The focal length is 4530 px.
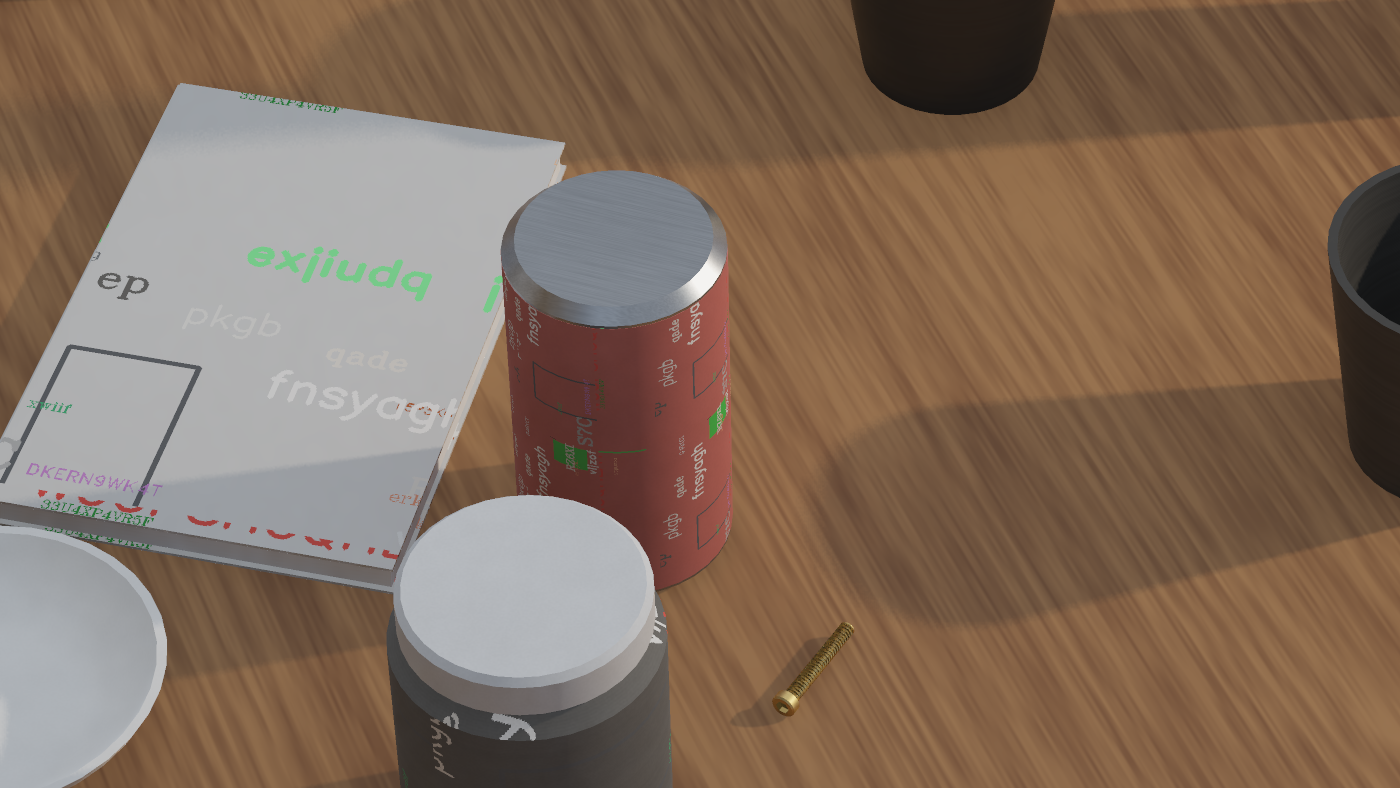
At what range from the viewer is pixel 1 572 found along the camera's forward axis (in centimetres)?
137.0

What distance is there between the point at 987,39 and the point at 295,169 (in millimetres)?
234

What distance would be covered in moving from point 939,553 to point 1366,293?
15.6 centimetres

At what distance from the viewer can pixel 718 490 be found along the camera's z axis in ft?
4.480

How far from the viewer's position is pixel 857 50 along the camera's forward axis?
1.556 metres

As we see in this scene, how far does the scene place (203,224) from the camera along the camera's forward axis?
1483mm

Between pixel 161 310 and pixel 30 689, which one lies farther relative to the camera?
pixel 161 310

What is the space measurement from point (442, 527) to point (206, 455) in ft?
0.601

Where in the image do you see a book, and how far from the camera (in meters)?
(274, 338), 1.445 meters

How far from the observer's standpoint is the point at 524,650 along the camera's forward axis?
1.213m

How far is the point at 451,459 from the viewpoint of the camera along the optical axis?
1421 millimetres

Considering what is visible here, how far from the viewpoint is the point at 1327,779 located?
1323 mm

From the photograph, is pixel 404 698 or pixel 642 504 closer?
pixel 404 698

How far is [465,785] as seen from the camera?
123.7 centimetres

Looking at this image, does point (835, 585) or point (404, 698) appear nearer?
point (404, 698)

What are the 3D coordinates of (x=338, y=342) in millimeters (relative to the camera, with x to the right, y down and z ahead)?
(-115, -16, 1443)

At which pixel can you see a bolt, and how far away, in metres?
[811, 671], 1.348 metres

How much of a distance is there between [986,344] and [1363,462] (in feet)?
0.423

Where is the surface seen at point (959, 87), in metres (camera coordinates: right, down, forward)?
(0.087, -0.103, 1.520)
